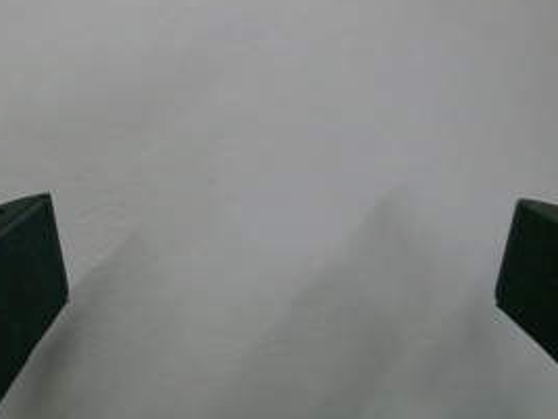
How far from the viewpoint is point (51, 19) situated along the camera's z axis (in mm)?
141

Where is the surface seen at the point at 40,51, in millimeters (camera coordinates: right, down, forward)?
(-73, -49, 135)

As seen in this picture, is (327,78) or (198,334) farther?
(327,78)

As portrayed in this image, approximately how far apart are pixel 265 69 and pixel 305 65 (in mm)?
13

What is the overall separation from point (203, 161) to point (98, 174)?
0.03m

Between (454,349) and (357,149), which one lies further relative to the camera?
(357,149)

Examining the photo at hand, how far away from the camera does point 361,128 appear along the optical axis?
5.61 inches

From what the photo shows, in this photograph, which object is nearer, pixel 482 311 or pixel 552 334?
pixel 552 334

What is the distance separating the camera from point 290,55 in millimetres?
151

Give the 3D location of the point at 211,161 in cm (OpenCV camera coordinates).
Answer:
(-2.0, -1.4, 12.9)

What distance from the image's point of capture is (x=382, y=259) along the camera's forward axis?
0.12 meters

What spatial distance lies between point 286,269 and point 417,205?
0.04 m

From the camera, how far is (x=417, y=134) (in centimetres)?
14.5

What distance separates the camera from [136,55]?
14.1 cm

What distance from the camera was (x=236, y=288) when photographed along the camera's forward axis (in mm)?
114

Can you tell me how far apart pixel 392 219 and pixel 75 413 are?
94mm

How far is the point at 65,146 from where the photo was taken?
0.12 meters

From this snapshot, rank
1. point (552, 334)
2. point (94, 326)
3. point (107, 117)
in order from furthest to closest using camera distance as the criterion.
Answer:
point (107, 117) → point (94, 326) → point (552, 334)

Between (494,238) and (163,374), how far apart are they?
0.323ft

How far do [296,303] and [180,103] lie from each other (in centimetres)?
6.9

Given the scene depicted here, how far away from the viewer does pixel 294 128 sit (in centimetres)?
13.8

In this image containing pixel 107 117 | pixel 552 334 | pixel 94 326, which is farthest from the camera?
pixel 107 117

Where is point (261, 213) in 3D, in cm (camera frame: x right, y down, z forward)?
(-0.5, 0.1, 12.4)
